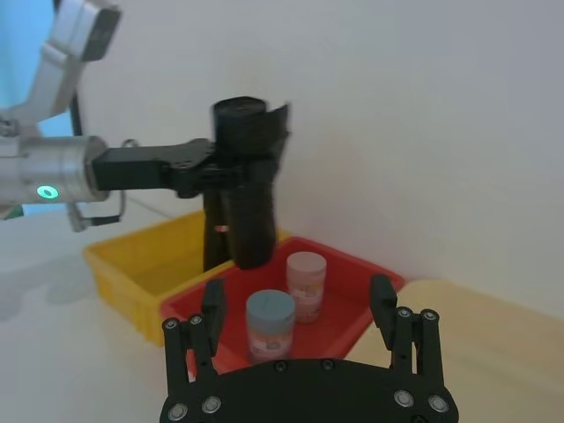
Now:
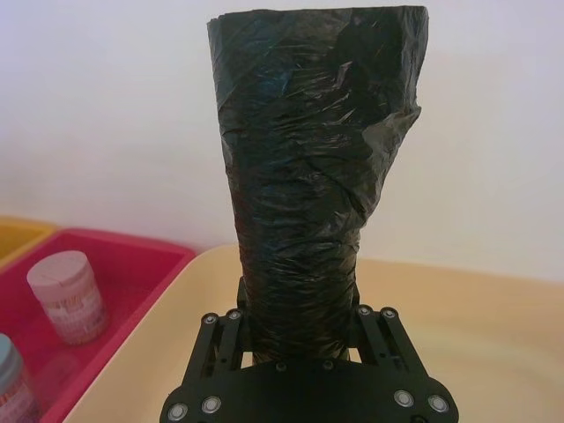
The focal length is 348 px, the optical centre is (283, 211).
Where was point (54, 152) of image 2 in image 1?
[309, 180]
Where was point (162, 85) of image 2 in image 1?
[421, 149]
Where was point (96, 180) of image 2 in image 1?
[334, 206]
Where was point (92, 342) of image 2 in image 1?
[309, 325]
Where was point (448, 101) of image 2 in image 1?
out of view
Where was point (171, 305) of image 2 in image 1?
hidden
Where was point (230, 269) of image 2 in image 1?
[430, 301]
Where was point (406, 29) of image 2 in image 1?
on the gripper
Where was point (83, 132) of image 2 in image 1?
[339, 170]
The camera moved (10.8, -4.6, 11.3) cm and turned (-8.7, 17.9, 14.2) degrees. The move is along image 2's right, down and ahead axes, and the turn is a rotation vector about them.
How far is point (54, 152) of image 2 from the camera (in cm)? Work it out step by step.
Same point in image 1: (309, 180)
Lens distortion: small
With the camera's turn undone = (309, 180) rotated by (8.7, -17.9, -14.2) degrees = (183, 132)
Parallax in x = 183 − 54 = 129 px
Pixels from centre = 183 − 283 = -100 px
Depth = (focal length × move right − pixels from centre × move ahead) / parallax = (348 × 10.8 − (-100) × 11.3) / 129 = (3758.4 − (-1130)) / 129 = 4888.4 / 129 = 37.9 cm
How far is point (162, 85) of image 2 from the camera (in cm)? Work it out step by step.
Same point in image 1: (421, 149)
Lens distortion: small
With the camera's turn undone = (421, 149) rotated by (8.7, -17.9, -14.2) degrees = (285, 80)
Parallax in x = 285 − 162 = 123 px
Pixels from centre = 285 − 283 = 2 px
Depth = (focal length × move right − pixels from centre × move ahead) / parallax = (348 × 10.8 − 2 × 11.3) / 123 = (3758.4 − 22.6) / 123 = 3735.8 / 123 = 30.4 cm
